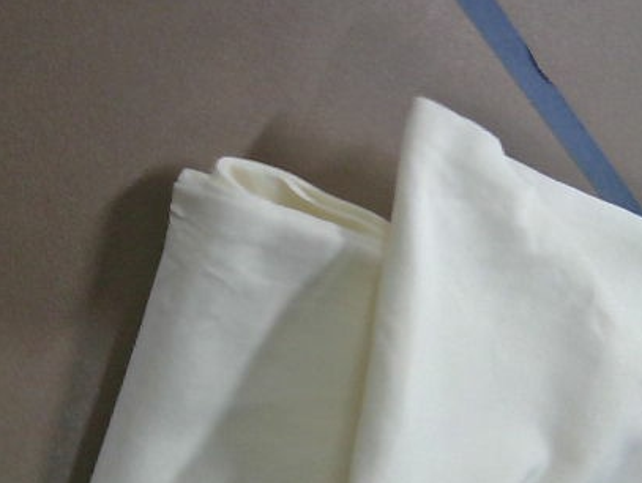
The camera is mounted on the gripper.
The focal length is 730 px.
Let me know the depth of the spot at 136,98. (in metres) Approx. 0.169 metres.
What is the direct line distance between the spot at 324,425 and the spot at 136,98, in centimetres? Approx. 9.0 centimetres.
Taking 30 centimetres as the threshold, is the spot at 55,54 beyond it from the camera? Nope.
